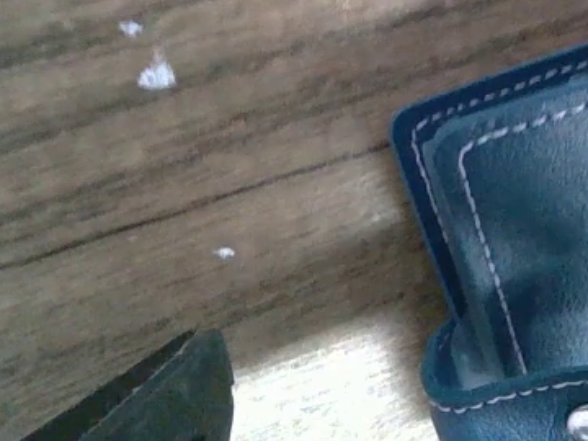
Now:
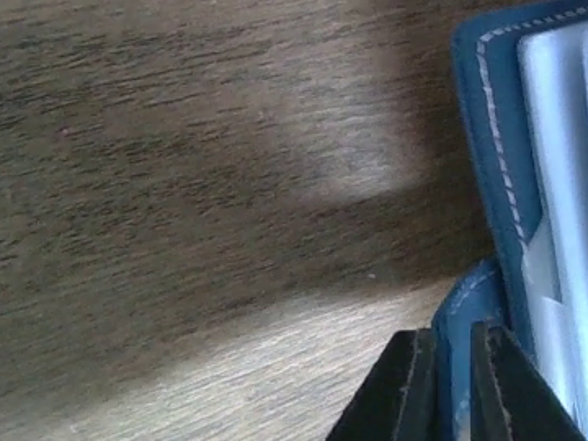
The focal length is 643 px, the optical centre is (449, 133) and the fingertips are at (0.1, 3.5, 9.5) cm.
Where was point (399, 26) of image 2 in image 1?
[339, 283]
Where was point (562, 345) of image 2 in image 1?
out of view
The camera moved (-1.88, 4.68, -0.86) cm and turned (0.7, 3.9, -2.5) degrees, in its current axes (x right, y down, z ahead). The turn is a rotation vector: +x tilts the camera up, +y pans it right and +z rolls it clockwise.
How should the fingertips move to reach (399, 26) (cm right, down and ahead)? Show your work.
Same point in image 1: (339, 283)
Lens distortion: small
Corrected for the turn = (339, 283) rotated by (-0.7, -3.9, 2.5) degrees = (286, 288)
Parallax in y = 288 − 26 = 262 px
Pixels from centre = 288 − 133 = 155 px
Depth = (focal length × move down − pixels from centre × move ahead) ÷ parallax = (643 × 4.68 − 155 × (-0.86)) ÷ 262 = (3009.24 − (-133.3)) ÷ 262 = 3142.54 ÷ 262 = 12.0 cm
Right of the camera = (x − centre x) × depth ÷ focal length = (399 − 449) × 12.0 ÷ 643 = -0.9 cm
Down from the camera = (y − centre y) × depth ÷ focal length = (26 − 133) × 12.0 ÷ 643 = -2.0 cm
Offset = (right, down, depth) − fingertips = (-0.9, -2.0, 12.0) − (0.1, 3.5, 9.5) = (-1.0, -5.5, 2.5) cm
Would closing now pinch that exact spot? no
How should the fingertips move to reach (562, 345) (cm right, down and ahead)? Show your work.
Same point in image 1: out of view, so can't triangulate
Estimated depth ≈ 10.9 cm
Right of the camera = (x − centre x) × depth ÷ focal length = (562 − 449) × 10.9 ÷ 643 = 1.9 cm
Down from the camera = (y − centre y) × depth ÷ focal length = (345 − 133) × 10.9 ÷ 643 = 3.6 cm
Offset = (right, down, depth) − fingertips = (1.9, 3.6, 10.9) − (0.1, 3.5, 9.5) = (1.8, 0.1, 1.4) cm
Would closing now pinch that exact spot? maybe
